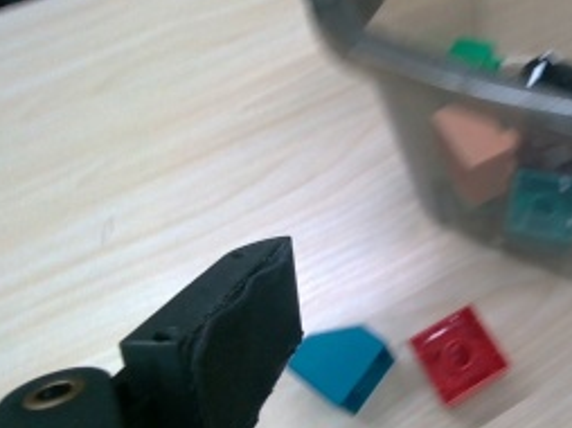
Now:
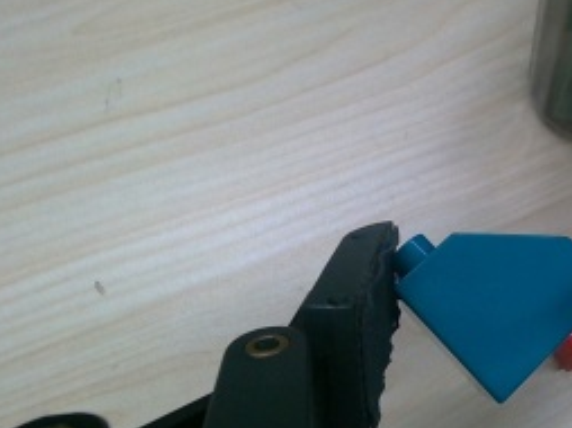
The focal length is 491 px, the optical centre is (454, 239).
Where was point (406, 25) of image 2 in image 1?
[326, 151]
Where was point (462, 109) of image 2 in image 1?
[369, 212]
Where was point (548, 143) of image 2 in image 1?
[436, 231]
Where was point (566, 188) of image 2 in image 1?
[450, 266]
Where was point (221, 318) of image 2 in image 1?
hidden
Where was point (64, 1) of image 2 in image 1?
[71, 162]
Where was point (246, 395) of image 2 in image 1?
on the gripper
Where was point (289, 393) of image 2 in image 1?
on the gripper
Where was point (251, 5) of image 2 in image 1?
[209, 148]
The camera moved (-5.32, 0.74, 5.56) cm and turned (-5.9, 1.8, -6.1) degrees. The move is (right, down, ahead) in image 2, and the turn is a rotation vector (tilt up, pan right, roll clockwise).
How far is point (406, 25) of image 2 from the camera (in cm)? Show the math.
In image 1: (326, 151)
Lens distortion: small
With the camera's turn undone = (326, 151) rotated by (5.9, -1.8, 6.1) degrees = (319, 82)
Shift in x = 319 − 406 = -87 px
Pixels from centre = 319 − 454 = -135 px
Depth = (focal length × move right − pixels from centre × move ahead) / shift = (491 × (-5.32) − (-135) × 5.56) / (-87) = (-2612.12 − (-750.6)) / (-87) = -1861.52 / (-87) = 21.4 cm
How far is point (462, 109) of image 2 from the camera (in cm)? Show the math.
In image 1: (369, 212)
Lens distortion: small
With the camera's turn undone = (369, 212) rotated by (5.9, -1.8, 6.1) degrees = (358, 151)
Shift in x = 358 − 462 = -104 px
Pixels from centre = 358 − 454 = -96 px
Depth = (focal length × move right − pixels from centre × move ahead) / shift = (491 × (-5.32) − (-96) × 5.56) / (-104) = (-2612.12 − (-533.76)) / (-104) = -2078.36 / (-104) = 20.0 cm
